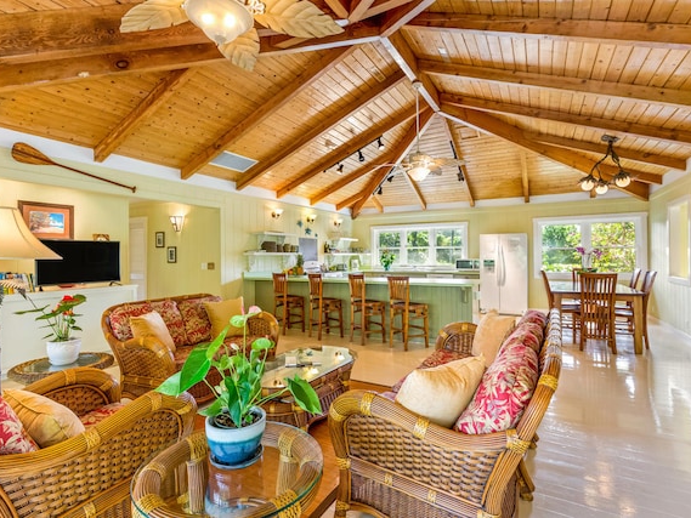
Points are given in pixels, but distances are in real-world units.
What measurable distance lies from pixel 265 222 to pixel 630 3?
609 centimetres

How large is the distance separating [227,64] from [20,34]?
6.15 feet

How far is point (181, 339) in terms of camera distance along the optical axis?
137 inches

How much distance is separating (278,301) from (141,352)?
339 cm

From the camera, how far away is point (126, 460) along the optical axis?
4.77ft

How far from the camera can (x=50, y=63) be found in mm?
3027

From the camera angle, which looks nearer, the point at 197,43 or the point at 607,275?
the point at 197,43

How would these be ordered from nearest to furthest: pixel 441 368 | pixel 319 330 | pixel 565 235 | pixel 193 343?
pixel 441 368, pixel 193 343, pixel 319 330, pixel 565 235

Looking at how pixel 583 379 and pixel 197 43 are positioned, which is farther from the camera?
pixel 583 379

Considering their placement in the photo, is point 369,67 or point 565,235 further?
point 565,235

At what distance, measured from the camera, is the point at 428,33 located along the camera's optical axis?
11.9 feet

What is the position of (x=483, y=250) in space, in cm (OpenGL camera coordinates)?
(323, 20, -867)

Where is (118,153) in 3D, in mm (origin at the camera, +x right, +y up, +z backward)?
(-3118, 1447, -4904)

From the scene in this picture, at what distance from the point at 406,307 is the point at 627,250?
18.3 ft

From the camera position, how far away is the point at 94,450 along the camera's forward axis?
131 cm

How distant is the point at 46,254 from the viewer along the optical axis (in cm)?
194

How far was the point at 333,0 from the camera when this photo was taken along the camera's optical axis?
9.06ft

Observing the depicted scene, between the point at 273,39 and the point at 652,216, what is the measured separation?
7572mm

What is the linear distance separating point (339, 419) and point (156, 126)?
463cm

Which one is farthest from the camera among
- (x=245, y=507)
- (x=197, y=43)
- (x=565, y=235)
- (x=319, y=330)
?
(x=565, y=235)

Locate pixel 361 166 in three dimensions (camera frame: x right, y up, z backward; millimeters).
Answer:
(334, 2012, -7981)

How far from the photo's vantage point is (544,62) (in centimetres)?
360

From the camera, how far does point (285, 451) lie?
1453mm
